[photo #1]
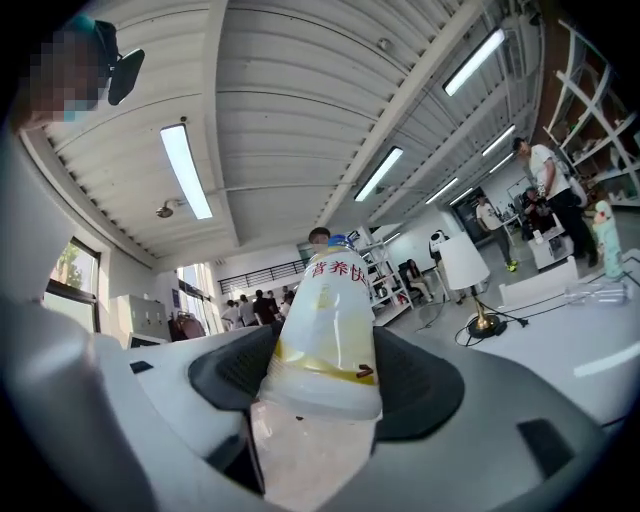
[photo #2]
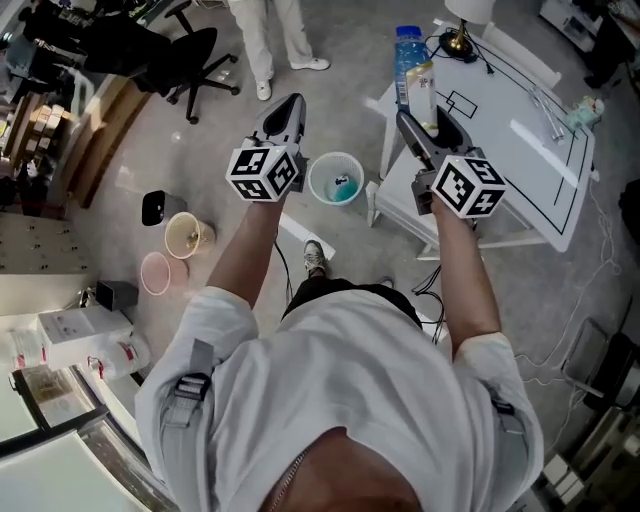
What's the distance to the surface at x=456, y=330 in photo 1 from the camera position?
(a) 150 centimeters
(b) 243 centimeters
(a) 150 centimeters
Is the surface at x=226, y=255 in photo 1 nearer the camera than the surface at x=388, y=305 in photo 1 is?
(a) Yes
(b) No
(a) Yes
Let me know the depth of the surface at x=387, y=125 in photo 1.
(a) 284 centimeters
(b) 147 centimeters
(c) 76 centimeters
(b) 147 centimeters
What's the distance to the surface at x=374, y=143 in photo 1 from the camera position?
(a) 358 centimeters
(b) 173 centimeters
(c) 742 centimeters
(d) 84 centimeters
(b) 173 centimeters
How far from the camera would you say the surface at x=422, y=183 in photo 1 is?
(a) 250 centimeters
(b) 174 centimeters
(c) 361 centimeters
(c) 361 centimeters
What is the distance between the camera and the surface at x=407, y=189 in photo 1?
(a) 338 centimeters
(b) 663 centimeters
(a) 338 centimeters
